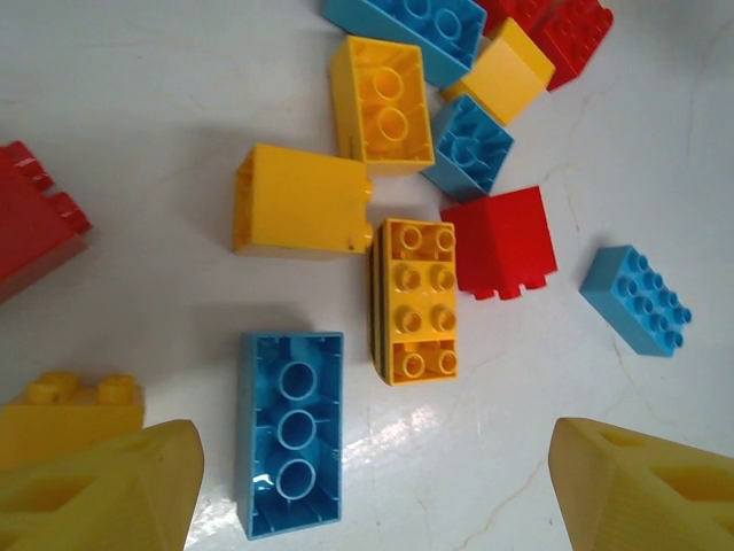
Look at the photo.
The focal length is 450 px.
Query: When the wrist drifts right in the image from above the orange brick at [415, 301], is it going toward or away from the blue brick at [289, 431]?
Result: away from
Query: Copying the photo's arrangement of the orange brick at [415, 301] and the blue brick at [289, 431] onto a shelf, which side would the blue brick at [289, 431] occupy, left or right?
Result: left
